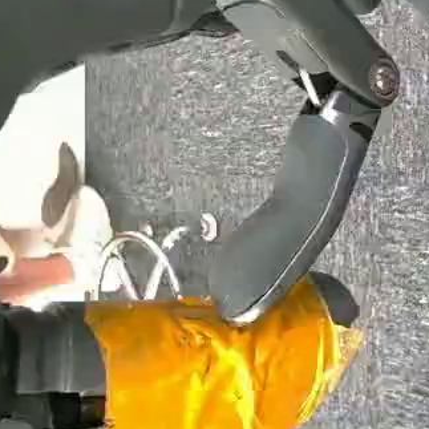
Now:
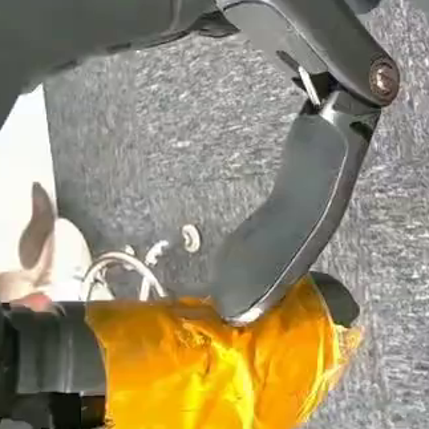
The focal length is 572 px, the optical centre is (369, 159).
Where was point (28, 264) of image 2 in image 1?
[50, 223]
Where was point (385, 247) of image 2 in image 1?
[397, 268]
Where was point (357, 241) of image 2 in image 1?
[371, 257]
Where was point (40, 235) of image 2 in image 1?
[63, 196]
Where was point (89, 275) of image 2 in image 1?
[107, 249]
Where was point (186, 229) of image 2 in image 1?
[205, 217]
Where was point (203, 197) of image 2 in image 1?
[226, 189]
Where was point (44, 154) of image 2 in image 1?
[78, 120]
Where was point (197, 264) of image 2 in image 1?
[211, 253]
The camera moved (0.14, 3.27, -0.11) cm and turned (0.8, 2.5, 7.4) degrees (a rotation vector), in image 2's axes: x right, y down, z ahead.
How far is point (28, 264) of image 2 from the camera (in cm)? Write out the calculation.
In image 1: (50, 223)
Lens distortion: too large to triangulate
Estimated depth: about 109.3 cm
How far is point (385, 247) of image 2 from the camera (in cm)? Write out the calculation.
In image 1: (397, 268)
Lens distortion: small
With the camera's turn undone = (397, 268) rotated by (-0.8, -2.5, -7.4) degrees = (386, 273)
Disparity in y = 273 - 247 = 26 px
Pixels from centre = 273 - 159 = 114 px
Depth = (focal length * move down - pixels from centre * move ahead) / disparity = (572 * 3.27 - 114 * (-0.11)) / 26 = (1870.44 - (-12.54)) / 26 = 1882.98 / 26 = 72.4 cm
